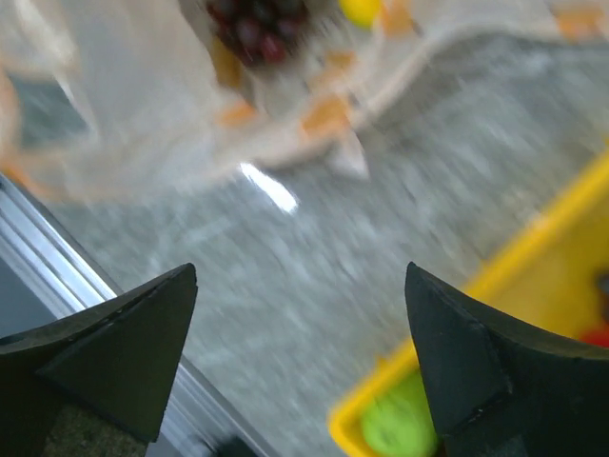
**Question:** How far are the gripper fingertips from the red fruit at (271, 45)? No need to be exact.
**Answer:** around 222 mm

